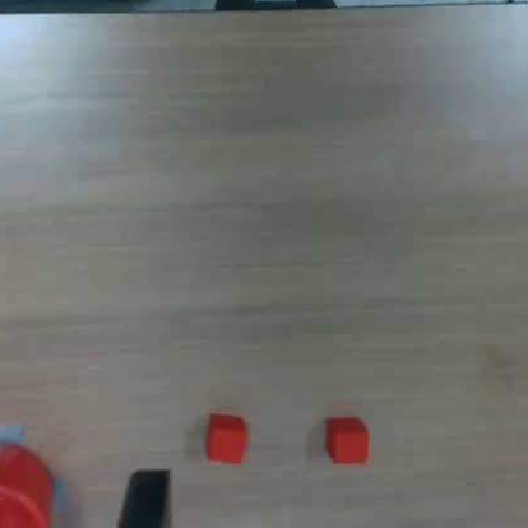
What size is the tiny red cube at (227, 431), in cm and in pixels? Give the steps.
Real size: about 3.4 cm
Endpoints: (223, 462), (230, 415)
Size in the image = sqrt((230 - 223)^2 + (462 - 415)^2) = 48 px
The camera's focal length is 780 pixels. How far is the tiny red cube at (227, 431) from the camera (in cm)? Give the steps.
Depth = focal length * real size / size in the image = 780 * 3.4 / 48 = 55.2 cm
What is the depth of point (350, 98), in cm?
55.9
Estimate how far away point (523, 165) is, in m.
0.584
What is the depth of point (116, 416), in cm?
58.5
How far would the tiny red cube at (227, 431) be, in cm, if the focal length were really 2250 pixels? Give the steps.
Depth = focal length * real size / size in the image = 2250 * 3.4 / 48 = 159.4 cm
